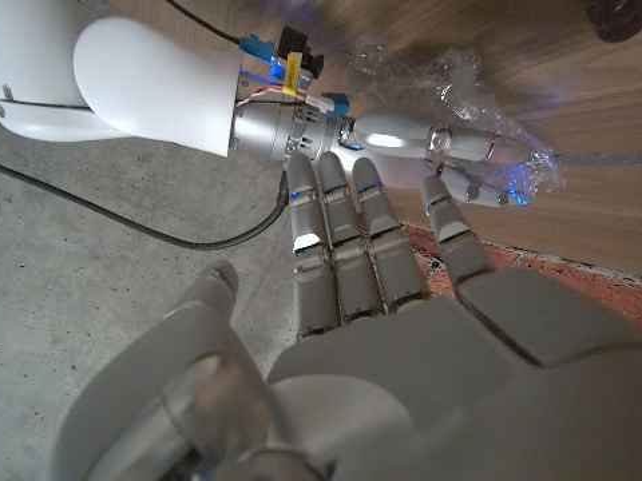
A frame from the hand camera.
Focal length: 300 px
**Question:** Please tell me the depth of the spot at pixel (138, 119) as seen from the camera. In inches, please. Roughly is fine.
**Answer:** Roughly 8 in from the viewpoint.

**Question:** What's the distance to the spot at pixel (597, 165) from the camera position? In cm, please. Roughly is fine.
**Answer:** 27 cm, roughly.

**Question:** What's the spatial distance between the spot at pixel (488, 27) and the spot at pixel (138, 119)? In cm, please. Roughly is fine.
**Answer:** My estimate is 25 cm.

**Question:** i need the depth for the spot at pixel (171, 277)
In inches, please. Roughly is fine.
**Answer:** That's 33 in.

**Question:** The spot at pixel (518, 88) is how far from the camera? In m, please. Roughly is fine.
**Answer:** 0.24 m.

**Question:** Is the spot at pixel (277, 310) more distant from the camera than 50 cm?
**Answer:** yes

